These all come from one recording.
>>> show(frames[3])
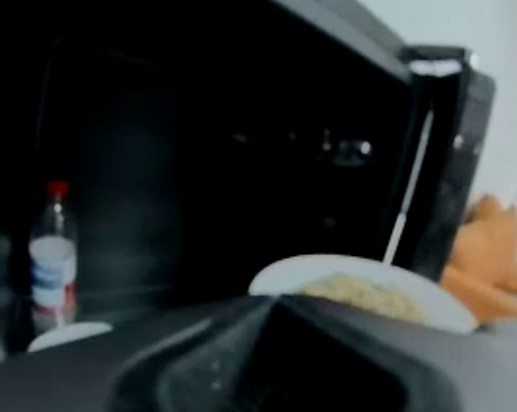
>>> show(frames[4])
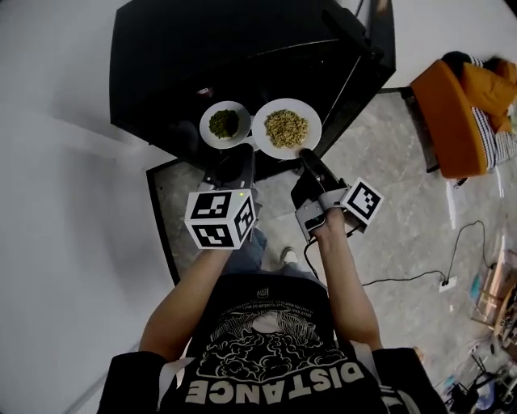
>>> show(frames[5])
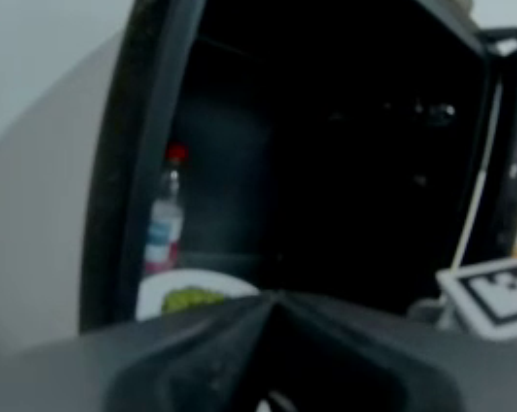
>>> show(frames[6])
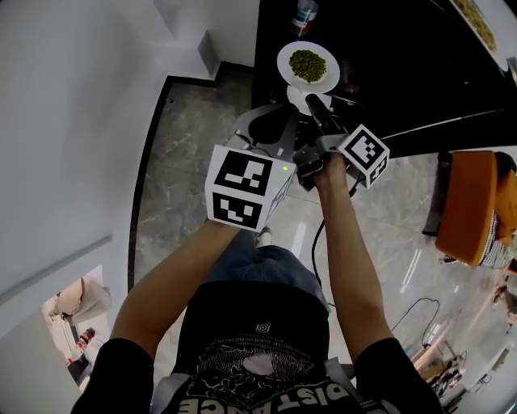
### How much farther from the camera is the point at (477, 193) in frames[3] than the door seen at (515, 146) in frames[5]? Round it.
118 centimetres

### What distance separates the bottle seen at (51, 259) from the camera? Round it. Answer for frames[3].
around 34 centimetres

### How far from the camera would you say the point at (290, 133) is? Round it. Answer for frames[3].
around 30 centimetres

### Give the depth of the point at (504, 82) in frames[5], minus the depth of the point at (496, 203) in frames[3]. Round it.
-110 centimetres

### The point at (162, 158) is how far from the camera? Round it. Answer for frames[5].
around 15 centimetres

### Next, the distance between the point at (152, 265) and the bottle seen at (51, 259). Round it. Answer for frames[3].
around 18 centimetres

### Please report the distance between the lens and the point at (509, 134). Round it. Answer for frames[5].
around 25 centimetres

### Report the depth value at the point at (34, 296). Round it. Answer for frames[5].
around 49 centimetres

